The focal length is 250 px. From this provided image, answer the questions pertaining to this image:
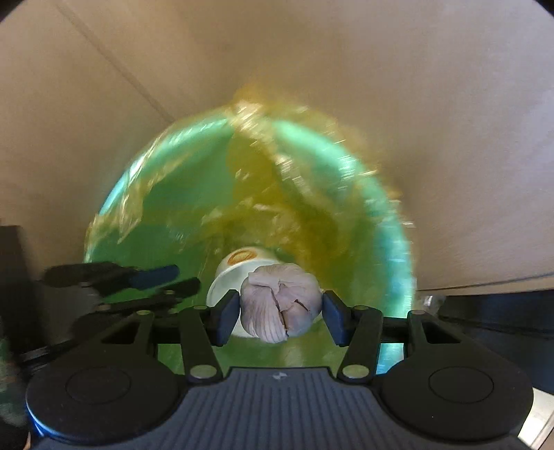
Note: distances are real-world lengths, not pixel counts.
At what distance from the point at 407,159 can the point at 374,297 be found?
0.339 ft

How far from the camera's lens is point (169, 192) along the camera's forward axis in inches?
9.68

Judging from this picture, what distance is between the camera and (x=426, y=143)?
0.442 ft

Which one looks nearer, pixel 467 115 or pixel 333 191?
pixel 467 115

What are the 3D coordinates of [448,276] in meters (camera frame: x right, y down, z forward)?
(0.181, 0.045, 0.233)

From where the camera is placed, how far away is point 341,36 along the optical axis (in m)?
0.11

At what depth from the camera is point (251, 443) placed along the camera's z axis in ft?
0.12

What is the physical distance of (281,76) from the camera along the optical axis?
159 mm

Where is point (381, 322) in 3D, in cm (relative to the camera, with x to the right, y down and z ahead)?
(3.5, 3.0, 8.0)

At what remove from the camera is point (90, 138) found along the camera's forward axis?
19.0cm

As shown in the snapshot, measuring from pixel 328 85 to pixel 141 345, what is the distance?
0.17 meters

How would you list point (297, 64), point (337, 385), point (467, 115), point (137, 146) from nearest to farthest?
1. point (337, 385)
2. point (467, 115)
3. point (297, 64)
4. point (137, 146)

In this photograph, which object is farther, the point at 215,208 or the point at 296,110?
the point at 215,208

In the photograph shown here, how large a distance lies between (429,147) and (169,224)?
0.880 ft

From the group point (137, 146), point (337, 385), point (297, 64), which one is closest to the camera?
point (337, 385)

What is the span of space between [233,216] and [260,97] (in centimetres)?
15.1

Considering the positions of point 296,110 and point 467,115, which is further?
point 296,110

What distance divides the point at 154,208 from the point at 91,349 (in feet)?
0.72

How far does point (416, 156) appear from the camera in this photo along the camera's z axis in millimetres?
149

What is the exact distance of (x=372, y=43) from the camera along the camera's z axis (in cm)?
9.9

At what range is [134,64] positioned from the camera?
17.6cm

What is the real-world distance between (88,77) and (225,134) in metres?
0.14

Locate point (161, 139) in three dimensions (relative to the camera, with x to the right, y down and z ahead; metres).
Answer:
(-0.106, -0.085, 0.204)
